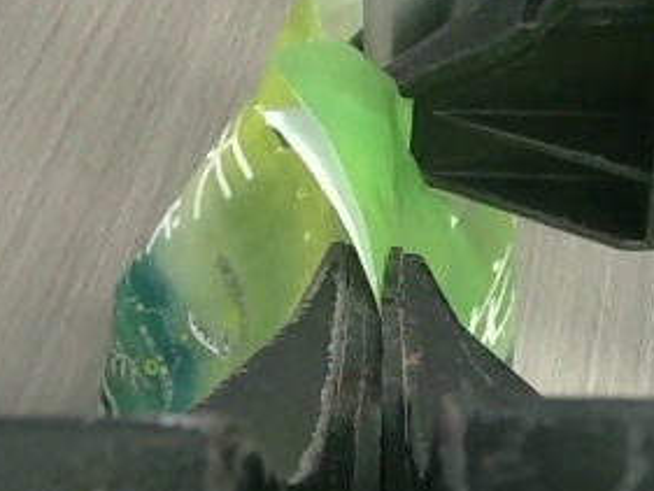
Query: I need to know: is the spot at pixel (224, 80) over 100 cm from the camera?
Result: No.
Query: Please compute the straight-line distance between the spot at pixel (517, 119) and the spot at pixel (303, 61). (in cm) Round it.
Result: About 5 cm.
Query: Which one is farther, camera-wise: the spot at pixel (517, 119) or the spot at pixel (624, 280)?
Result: The spot at pixel (624, 280).
